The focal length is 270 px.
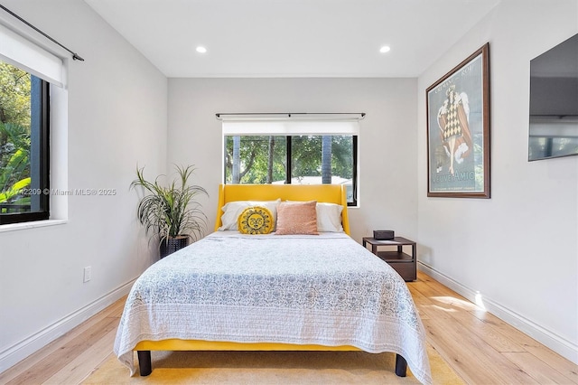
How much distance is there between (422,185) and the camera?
3.56 meters

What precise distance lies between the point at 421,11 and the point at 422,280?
8.93 feet

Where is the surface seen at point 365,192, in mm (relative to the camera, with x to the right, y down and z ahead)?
(1030, 6, 3686)

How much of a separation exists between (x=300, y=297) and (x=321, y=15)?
229 centimetres

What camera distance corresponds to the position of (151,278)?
1568mm

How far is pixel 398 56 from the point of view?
3096 mm

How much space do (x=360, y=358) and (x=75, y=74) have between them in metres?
2.91

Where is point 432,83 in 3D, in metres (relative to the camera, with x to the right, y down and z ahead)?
(1.73, -1.31, 3.30)

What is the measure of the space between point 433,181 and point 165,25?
328 centimetres

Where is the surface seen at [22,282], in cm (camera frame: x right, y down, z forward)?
(-166, 56, 169)

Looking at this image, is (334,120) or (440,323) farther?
(334,120)

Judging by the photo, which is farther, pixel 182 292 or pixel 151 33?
pixel 151 33

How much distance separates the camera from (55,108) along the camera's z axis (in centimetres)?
204

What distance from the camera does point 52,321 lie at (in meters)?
1.90

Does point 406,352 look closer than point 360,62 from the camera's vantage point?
Yes

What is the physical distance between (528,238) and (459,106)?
1.43 m

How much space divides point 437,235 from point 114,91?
3732 mm

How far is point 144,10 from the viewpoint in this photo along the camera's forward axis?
232cm

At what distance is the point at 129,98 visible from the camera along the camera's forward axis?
2846 millimetres

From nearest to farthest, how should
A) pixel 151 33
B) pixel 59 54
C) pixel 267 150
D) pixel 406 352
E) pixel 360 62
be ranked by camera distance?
1. pixel 406 352
2. pixel 59 54
3. pixel 151 33
4. pixel 360 62
5. pixel 267 150

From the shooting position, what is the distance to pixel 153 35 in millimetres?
2697

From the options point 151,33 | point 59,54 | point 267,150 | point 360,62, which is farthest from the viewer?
point 267,150

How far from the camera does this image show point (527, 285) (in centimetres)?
198
